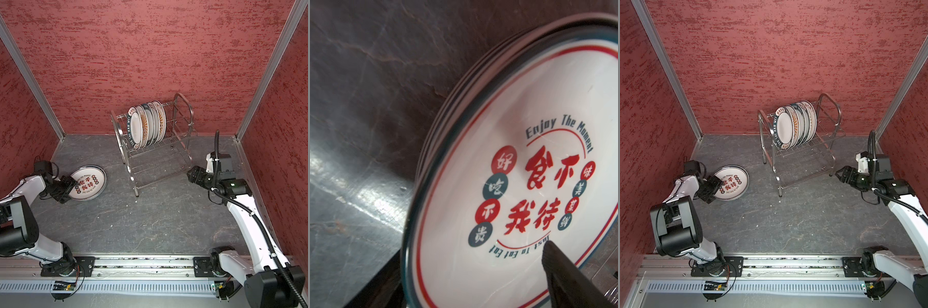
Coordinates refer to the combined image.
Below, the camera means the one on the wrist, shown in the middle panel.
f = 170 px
the top plate seen at x=540, y=173 sideways distance from gripper = right: 0.046 metres
Vertical direction from the gripper axis to the top plate seen at x=540, y=173 in wrist view = up
end effector advance needed to reach the top plate seen at x=540, y=173 = 0.045 metres
